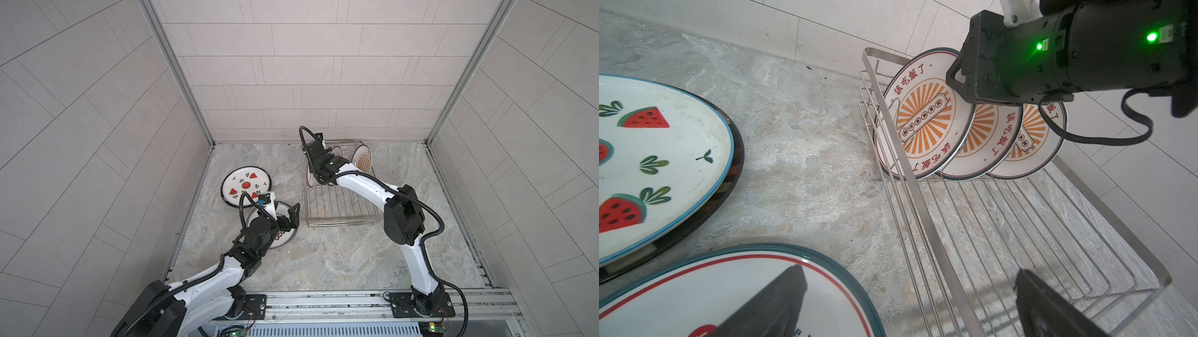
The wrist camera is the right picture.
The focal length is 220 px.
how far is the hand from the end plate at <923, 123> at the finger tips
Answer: The end plate at <923, 123> is 9.2 in away.
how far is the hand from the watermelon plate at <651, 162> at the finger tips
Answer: The watermelon plate at <651, 162> is 10.6 in away.
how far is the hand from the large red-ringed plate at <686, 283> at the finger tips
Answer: The large red-ringed plate at <686, 283> is 6.6 in away.
